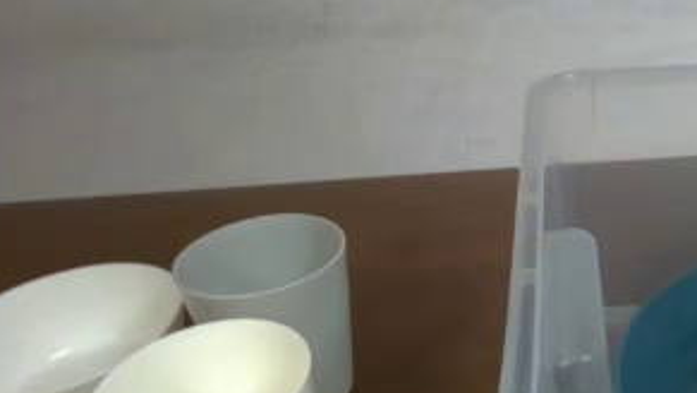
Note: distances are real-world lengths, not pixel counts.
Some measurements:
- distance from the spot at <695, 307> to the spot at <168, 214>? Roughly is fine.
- 45 centimetres
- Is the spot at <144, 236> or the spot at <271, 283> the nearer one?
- the spot at <271, 283>
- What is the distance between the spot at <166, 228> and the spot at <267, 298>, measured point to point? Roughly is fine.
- 31 centimetres
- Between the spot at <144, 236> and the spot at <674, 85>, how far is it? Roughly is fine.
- 42 centimetres
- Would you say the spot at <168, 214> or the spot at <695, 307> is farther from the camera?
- the spot at <168, 214>
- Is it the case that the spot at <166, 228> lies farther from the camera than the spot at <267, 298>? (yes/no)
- yes
